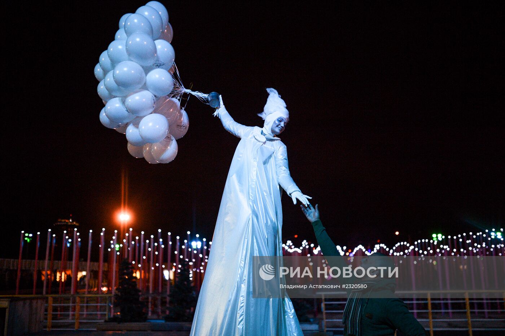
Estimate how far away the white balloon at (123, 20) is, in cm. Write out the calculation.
Endpoints: (129, 12), (119, 28)
Physical size ~ 18.9 cm
Size in the image = sqrt((129 - 119)**2 + (28 - 12)**2) = 19 px
Focal length ~ 410 px
Distance = focal length * physical size / size in the image = 410 * 18.9 / 19 = 407.8 cm
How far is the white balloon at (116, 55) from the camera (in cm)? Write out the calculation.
Endpoints: (113, 40), (113, 67)
Physical size ~ 24.4 cm
Size in the image = 67 - 40 = 27 px
Distance = focal length * physical size / size in the image = 410 * 24.4 / 27 = 370.5 cm
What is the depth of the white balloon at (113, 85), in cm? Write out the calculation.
Endpoints: (107, 73), (125, 97)
Physical size ~ 26.7 cm
Size in the image = sqrt((125 - 107)**2 + (97 - 73)**2) = 30 px
Distance = focal length * physical size / size in the image = 410 * 26.7 / 30 = 364.9 cm
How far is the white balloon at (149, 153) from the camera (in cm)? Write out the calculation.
Endpoints: (146, 143), (154, 164)
Physical size ~ 21.8 cm
Size in the image = sqrt((154 - 146)**2 + (164 - 143)**2) = 22 px
Distance = focal length * physical size / size in the image = 410 * 21.8 / 22 = 406.3 cm
